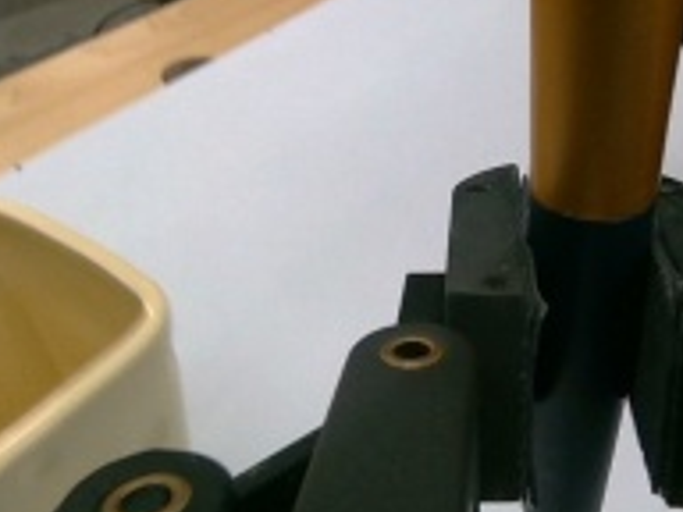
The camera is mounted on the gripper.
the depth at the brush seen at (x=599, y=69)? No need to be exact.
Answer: 3 inches
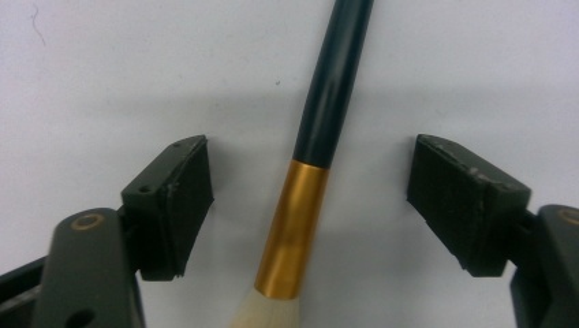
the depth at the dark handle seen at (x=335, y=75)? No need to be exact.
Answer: 3 inches
